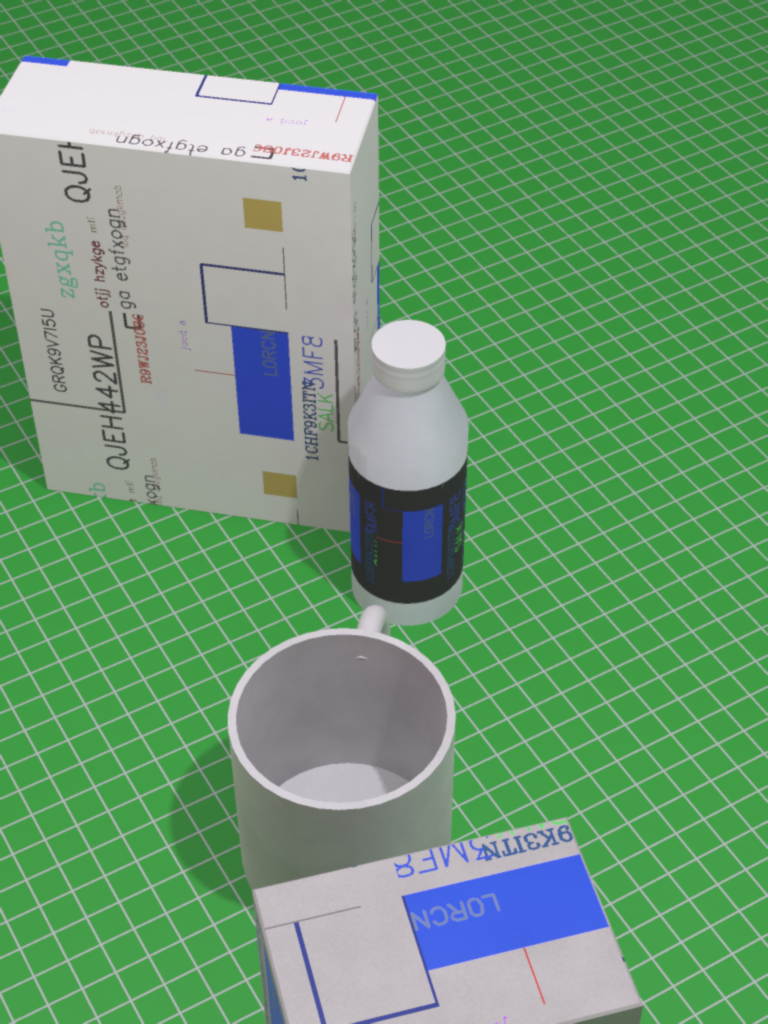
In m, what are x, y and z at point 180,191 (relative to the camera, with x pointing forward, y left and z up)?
(0.761, 0.083, 0.130)

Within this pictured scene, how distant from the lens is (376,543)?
814mm

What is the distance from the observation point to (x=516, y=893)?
55.0 cm

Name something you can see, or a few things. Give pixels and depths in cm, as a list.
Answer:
- mug [340,750]: 78.3 cm
- bottle [408,479]: 78.0 cm

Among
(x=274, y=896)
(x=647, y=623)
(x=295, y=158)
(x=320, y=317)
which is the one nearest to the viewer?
(x=274, y=896)

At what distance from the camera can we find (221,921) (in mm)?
741

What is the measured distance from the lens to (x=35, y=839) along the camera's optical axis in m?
0.77

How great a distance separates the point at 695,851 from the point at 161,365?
313mm

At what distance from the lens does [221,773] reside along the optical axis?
0.79m

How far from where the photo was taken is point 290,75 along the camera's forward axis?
1.16 m

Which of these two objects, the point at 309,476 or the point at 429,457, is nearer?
the point at 429,457

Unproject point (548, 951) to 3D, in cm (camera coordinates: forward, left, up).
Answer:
(53.6, -4.7, -12.6)

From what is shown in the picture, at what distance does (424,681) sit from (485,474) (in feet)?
0.69

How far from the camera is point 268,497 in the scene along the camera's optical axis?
0.88 metres

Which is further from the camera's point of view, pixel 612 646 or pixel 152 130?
pixel 612 646

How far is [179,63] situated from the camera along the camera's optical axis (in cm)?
116.8

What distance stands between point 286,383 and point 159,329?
60 mm

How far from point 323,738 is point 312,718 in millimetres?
16
